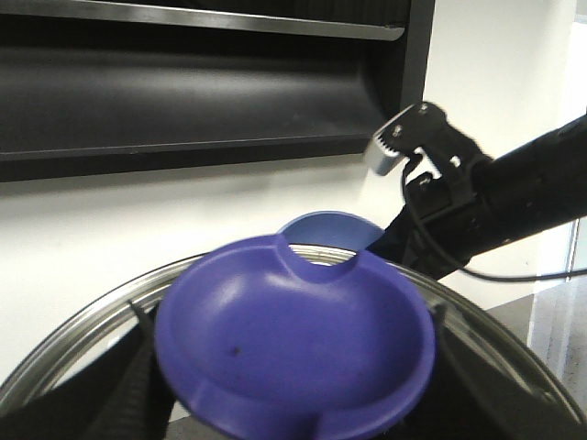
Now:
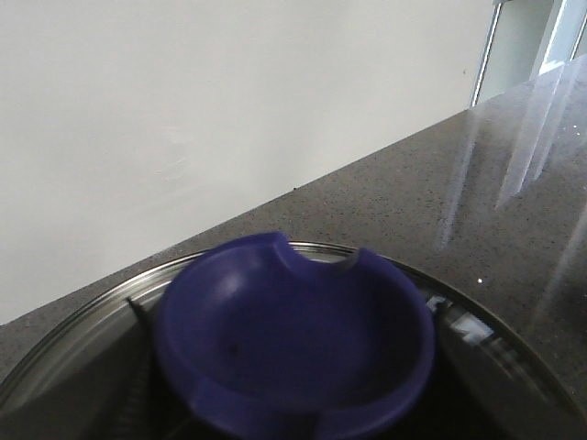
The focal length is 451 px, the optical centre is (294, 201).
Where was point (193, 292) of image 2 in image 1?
on the gripper
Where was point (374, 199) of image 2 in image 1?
hidden
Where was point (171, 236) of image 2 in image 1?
hidden
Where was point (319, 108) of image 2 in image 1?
hidden
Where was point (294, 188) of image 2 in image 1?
hidden
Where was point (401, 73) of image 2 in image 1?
hidden
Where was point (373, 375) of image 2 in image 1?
on the gripper
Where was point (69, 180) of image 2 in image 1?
hidden
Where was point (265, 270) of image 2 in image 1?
moved
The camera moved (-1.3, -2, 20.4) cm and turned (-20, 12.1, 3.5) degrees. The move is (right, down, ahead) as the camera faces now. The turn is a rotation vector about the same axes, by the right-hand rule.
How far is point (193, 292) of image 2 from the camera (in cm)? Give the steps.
In image 1: it moves with the camera, so can't triangulate
Estimated depth ≈ 9.2 cm
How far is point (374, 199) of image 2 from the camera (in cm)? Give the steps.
In image 1: hidden, so can't triangulate
Estimated depth ≈ 49.2 cm
